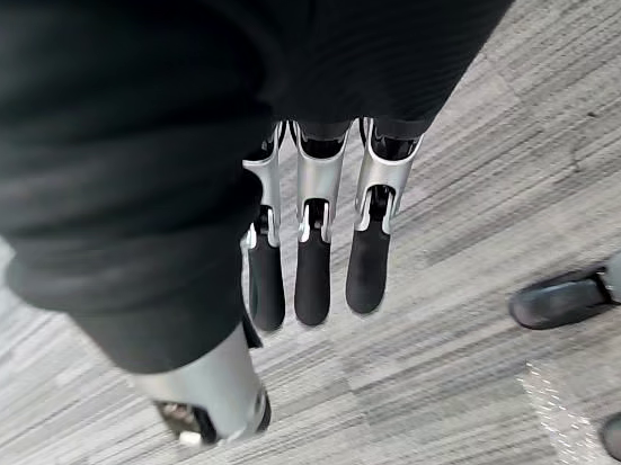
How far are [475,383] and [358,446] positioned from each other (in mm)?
232

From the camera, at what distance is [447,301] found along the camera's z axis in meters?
0.571

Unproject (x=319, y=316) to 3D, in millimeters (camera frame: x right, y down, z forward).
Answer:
(4, 39, 155)

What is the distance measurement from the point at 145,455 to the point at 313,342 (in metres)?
0.559

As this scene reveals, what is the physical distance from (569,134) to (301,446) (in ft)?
2.269

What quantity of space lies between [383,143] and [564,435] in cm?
59.7

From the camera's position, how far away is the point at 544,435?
1.645ft

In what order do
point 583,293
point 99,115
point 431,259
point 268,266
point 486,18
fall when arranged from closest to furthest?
point 99,115 < point 486,18 < point 268,266 < point 583,293 < point 431,259

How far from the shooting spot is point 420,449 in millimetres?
562

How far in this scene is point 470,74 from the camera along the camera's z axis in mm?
587

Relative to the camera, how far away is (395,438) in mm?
580

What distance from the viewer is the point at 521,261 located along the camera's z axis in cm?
53.7

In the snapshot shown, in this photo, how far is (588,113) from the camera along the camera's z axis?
51.9 cm

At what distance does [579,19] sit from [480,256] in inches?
14.82

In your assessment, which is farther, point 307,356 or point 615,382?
point 307,356

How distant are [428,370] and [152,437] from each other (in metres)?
0.690

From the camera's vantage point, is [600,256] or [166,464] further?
[166,464]

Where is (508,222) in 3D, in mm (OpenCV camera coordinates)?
(303, -14, 545)

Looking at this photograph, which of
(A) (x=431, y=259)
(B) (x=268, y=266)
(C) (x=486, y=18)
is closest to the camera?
(C) (x=486, y=18)

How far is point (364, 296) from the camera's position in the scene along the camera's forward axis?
134 mm

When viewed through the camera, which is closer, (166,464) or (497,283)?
(497,283)

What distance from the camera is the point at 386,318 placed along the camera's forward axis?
607 mm

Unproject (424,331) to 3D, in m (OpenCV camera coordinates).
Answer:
(0.190, 0.167, 0.580)
